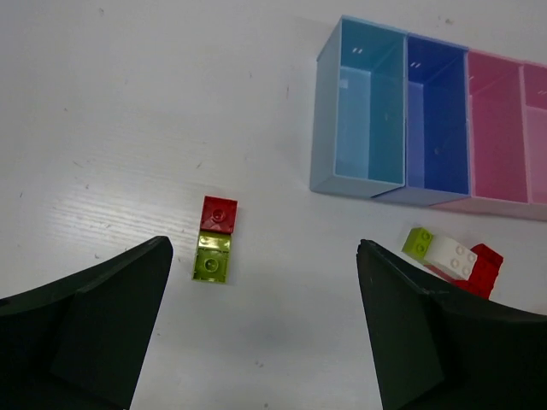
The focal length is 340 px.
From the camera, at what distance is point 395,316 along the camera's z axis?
9.8cm

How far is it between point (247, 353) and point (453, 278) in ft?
0.796

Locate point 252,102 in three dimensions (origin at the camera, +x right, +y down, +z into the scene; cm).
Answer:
(-2.3, -11.8, 37.5)

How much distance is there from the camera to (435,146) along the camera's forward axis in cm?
39.3

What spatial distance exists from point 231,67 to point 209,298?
9.91 inches

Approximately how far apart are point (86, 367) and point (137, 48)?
0.356 m

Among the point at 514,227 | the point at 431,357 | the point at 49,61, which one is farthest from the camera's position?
the point at 514,227

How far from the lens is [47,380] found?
0.073 meters

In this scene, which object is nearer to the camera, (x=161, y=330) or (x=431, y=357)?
(x=431, y=357)

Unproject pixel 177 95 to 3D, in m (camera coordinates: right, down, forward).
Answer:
(-0.103, -0.121, 0.358)

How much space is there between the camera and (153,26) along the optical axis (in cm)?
36.3

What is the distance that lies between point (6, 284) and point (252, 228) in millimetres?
230

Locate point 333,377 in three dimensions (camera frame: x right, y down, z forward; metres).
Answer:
(0.063, 0.179, 0.351)

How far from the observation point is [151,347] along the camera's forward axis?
317 mm

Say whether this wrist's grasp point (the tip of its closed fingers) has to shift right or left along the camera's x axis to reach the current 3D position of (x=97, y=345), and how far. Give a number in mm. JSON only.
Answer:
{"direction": "left", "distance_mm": 43}

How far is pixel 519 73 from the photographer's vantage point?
0.380 m

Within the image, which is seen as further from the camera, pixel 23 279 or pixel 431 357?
pixel 23 279

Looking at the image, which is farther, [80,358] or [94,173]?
[94,173]

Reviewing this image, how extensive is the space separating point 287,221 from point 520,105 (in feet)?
0.967

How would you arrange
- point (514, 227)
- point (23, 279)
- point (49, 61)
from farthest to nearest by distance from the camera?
1. point (514, 227)
2. point (49, 61)
3. point (23, 279)

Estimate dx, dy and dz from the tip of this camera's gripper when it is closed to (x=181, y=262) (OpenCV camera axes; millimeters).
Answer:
(-85, 38, 185)

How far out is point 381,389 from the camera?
4.43 inches

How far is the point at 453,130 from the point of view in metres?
0.368

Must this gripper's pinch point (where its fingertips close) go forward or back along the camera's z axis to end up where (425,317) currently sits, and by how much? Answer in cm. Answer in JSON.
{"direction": "back", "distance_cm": 7.1}

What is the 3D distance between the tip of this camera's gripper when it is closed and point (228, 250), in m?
0.174

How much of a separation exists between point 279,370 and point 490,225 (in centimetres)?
31.6

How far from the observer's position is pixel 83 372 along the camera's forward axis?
0.279ft
